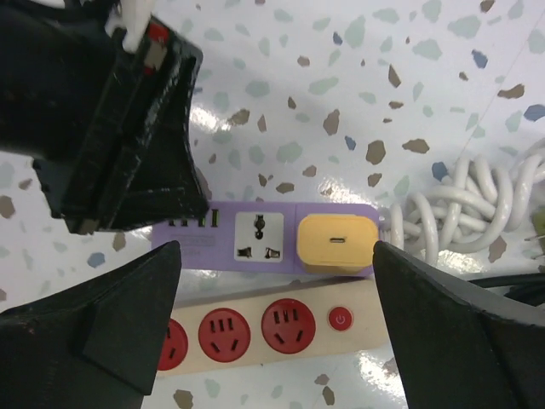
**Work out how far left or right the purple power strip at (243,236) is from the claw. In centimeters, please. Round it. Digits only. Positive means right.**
-2

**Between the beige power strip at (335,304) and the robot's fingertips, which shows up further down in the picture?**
the beige power strip at (335,304)

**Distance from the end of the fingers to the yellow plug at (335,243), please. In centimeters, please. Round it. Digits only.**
4

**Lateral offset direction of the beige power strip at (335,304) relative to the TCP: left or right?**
right

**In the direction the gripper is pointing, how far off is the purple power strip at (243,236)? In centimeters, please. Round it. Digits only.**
5

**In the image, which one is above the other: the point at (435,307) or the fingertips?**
the fingertips

